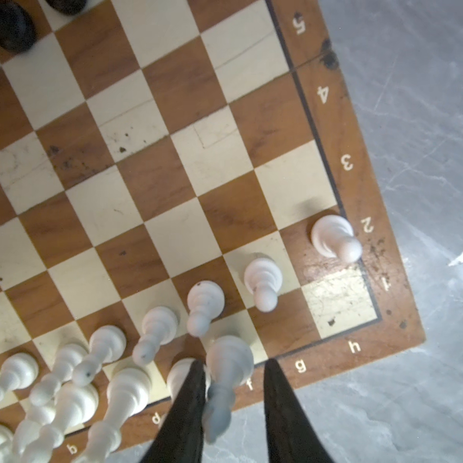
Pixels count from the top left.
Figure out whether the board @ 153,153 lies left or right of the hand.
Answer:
I'd say left.
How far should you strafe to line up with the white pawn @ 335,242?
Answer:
1.4 inches to the right, more or less.
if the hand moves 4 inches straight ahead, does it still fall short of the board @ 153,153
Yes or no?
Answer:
No
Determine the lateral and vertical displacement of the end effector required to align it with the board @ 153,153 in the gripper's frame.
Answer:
Go 1.3 inches to the left and 2.6 inches up.
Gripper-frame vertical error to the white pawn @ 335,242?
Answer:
It's 1.7 inches up.
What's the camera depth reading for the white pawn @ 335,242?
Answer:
3.5 inches or so.
